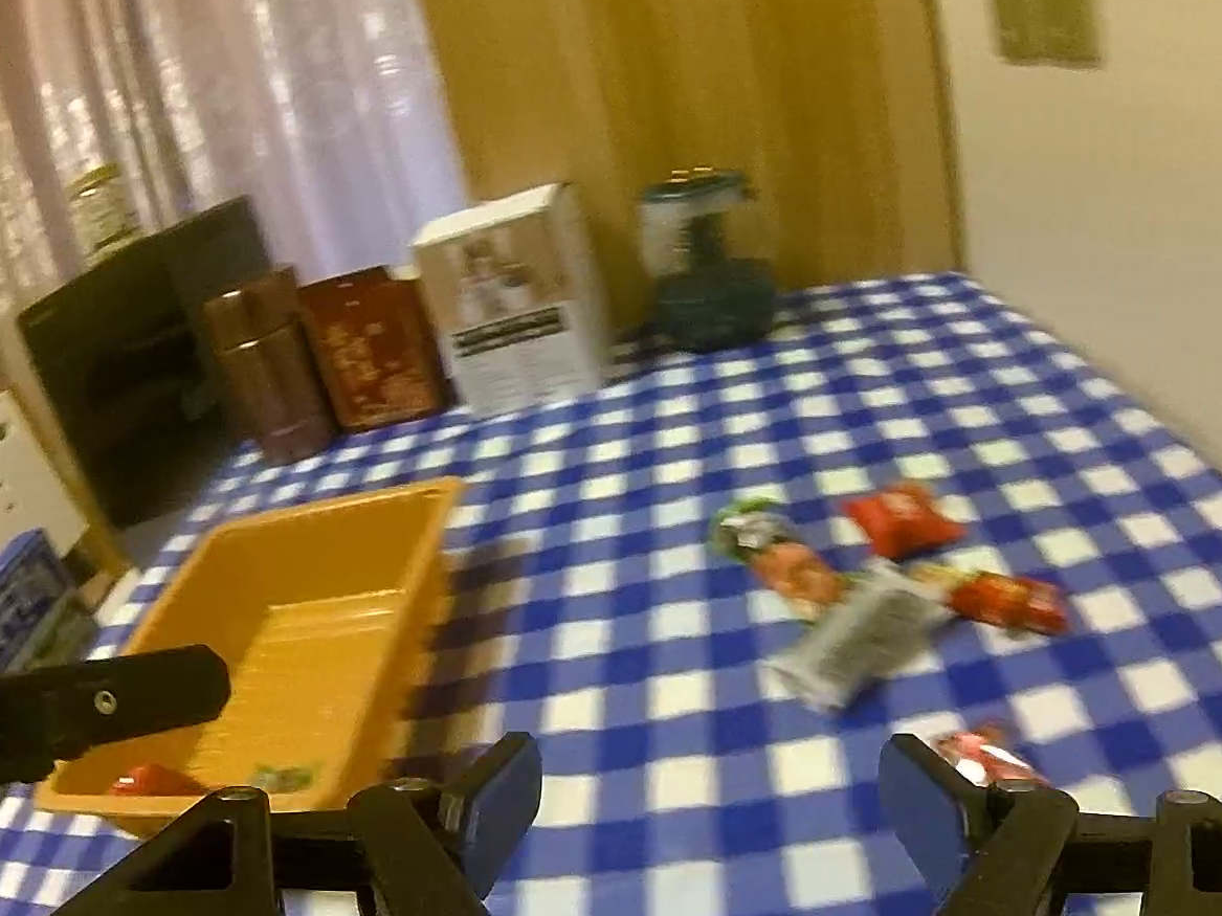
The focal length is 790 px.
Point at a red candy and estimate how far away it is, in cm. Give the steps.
Pixel: (901, 518)
Edge pixels: (891, 485), (917, 552)
Apparent size = sqrt((917 - 891)**2 + (552 - 485)**2) = 72 px
Real size ~ 4.1 cm
Distance = focal length * real size / apparent size = 790 * 4.1 / 72 = 45.0 cm
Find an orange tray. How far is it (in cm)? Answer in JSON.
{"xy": [319, 603], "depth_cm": 51.8}
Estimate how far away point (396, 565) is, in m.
0.509
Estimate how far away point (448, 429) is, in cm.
72.2
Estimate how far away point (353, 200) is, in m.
1.452
